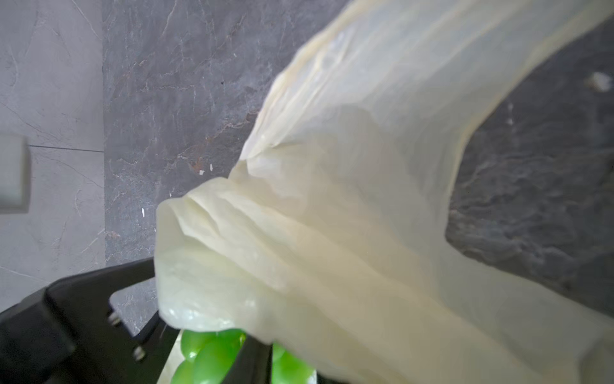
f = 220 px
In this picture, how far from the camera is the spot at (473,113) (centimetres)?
7.9 cm.
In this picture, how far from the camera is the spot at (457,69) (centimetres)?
8.1 cm.
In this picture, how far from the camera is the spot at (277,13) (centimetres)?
12.8 cm.
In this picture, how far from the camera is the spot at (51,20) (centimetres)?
32.9 cm.
